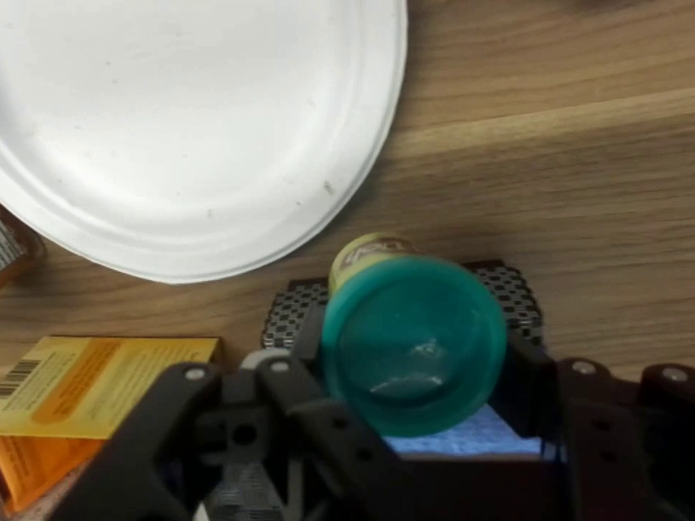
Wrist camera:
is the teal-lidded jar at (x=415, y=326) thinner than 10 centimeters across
Yes.
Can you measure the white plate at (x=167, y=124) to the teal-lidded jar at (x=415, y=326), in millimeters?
162 millimeters.
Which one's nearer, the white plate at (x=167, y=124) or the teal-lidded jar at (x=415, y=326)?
The teal-lidded jar.
